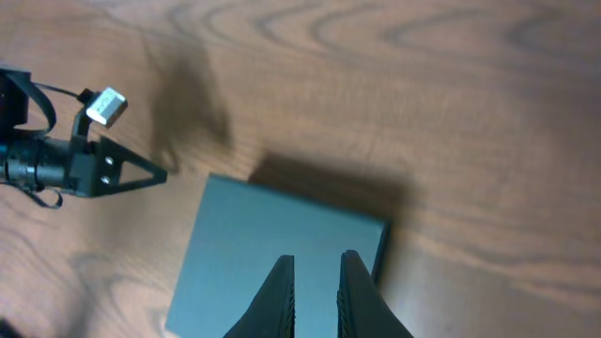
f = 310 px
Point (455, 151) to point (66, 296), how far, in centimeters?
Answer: The estimated distance from point (66, 296) to point (455, 151) is 65 centimeters.
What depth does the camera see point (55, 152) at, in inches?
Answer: Point (55, 152) appears at a camera distance of 13 inches.
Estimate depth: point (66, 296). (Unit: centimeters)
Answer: The depth of point (66, 296) is 52 centimeters.
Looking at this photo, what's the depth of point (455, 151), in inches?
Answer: In camera coordinates, point (455, 151) has a depth of 13 inches.
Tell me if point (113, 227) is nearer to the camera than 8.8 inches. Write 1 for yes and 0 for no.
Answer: 0
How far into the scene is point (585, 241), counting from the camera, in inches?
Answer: From where the picture was taken, point (585, 241) is about 11 inches away.
